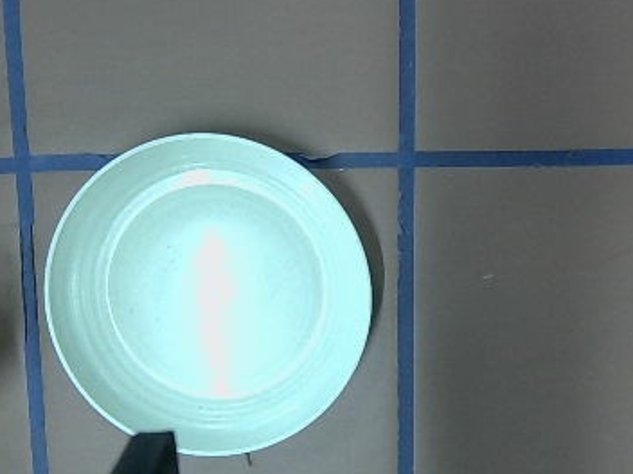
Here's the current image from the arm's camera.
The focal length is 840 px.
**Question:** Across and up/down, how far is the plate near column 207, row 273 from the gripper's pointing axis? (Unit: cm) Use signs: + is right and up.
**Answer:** -12.0, -5.5

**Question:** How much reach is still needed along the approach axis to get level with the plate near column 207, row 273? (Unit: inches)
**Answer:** 14.1

